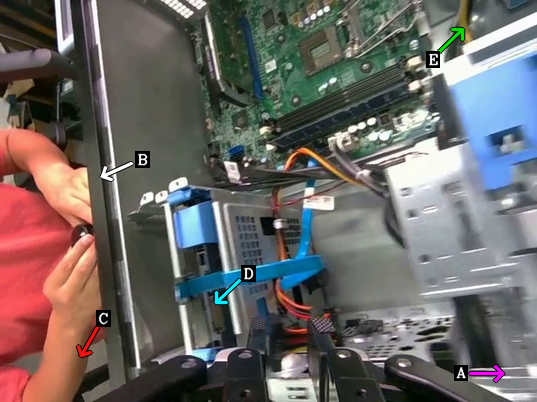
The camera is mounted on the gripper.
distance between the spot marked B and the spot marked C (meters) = 0.46
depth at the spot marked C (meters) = 0.57
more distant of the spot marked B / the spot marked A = spot marked B
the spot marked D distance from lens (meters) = 0.22
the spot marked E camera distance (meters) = 0.25
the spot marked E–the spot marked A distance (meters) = 0.24
